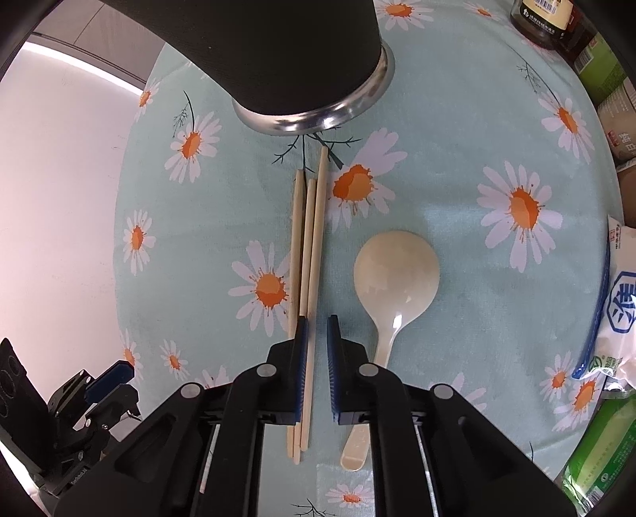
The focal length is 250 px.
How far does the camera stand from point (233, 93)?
11.2 centimetres

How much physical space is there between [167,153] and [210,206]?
0.084 meters

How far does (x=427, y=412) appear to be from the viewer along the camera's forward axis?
0.202 feet

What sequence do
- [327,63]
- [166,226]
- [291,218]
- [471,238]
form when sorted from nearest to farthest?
1. [327,63]
2. [471,238]
3. [291,218]
4. [166,226]

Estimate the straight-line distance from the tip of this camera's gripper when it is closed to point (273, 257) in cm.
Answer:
4.8

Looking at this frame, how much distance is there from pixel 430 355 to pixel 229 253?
0.133m

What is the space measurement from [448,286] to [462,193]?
49mm

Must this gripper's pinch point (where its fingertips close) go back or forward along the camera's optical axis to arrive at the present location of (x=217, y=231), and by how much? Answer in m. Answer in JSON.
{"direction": "forward", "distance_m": 0.022}

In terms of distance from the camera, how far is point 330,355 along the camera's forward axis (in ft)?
0.325

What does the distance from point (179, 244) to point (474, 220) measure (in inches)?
7.61

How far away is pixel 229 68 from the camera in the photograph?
0.082m

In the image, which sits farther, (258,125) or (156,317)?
(156,317)

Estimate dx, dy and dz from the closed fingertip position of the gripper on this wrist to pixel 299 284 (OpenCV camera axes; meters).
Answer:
(-0.010, -0.025, 0.005)

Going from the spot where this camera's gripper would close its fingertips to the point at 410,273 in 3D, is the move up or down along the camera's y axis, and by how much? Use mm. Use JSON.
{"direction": "up", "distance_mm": 32}

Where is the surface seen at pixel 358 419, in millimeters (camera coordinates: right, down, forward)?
(14, 50, 66)

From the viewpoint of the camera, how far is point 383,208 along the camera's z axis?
0.392 feet

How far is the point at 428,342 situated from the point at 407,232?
0.059m

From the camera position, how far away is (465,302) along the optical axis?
10.8cm

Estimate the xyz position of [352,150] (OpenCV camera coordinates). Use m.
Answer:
(0.021, -0.063, 0.124)

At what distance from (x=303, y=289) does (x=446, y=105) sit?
13.9cm

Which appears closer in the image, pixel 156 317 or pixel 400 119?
pixel 400 119

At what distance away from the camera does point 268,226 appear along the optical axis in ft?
0.459

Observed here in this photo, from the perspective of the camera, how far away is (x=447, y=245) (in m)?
0.111

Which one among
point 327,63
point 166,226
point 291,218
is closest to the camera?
point 327,63

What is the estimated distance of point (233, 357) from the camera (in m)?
0.150

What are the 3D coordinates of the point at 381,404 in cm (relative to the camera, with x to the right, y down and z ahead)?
(1.9, 4.1, 6.1)

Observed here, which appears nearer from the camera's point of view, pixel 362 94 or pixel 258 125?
pixel 362 94
